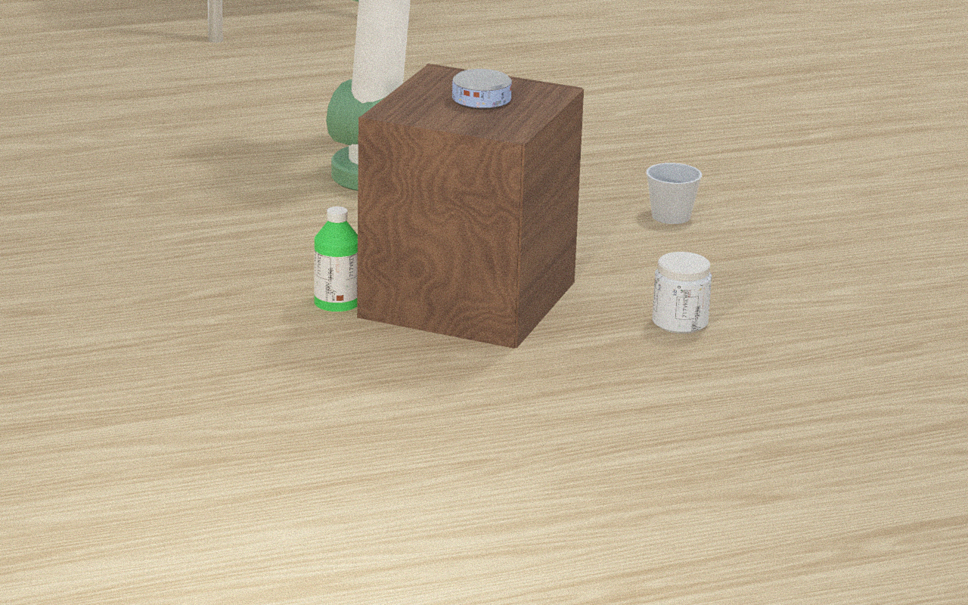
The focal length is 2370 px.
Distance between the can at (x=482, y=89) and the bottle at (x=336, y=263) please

roughly 0.3 m

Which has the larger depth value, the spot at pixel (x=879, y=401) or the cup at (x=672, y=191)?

The cup at (x=672, y=191) lies farther out.

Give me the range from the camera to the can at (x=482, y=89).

Roughly 3.4 m.

